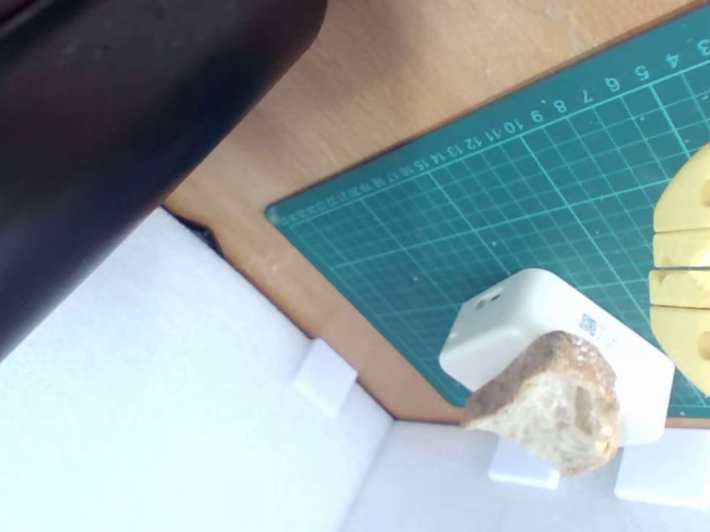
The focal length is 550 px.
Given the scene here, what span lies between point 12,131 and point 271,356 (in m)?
0.512

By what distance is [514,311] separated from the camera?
1.273 ft

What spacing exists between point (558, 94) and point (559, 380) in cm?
17.1

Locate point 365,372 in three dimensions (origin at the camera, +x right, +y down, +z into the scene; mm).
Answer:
(14, 137, 701)

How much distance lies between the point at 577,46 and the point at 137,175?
0.728 feet

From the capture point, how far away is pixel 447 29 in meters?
0.308

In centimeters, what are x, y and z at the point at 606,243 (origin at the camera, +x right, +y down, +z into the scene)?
(16.4, -1.5, 36.3)

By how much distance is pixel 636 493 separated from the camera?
0.467m

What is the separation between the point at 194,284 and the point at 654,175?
45.8 centimetres

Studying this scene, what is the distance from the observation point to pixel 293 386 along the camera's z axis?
662 mm

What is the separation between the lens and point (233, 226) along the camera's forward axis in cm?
58.0

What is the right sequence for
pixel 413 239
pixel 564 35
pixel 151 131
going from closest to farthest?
1. pixel 151 131
2. pixel 564 35
3. pixel 413 239

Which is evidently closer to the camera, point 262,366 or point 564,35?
point 564,35

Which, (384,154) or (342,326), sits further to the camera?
(342,326)

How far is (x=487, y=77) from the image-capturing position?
31.8cm

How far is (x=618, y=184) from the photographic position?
1.072ft

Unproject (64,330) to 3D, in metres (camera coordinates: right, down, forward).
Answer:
(-0.275, 0.061, 0.522)

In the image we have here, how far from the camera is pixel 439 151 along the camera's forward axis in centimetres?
36.9

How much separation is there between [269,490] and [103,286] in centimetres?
29.0

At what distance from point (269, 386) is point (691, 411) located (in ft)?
1.381

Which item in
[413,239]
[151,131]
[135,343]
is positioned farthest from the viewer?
[135,343]

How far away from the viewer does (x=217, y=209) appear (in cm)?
56.8

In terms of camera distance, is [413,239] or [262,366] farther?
[262,366]
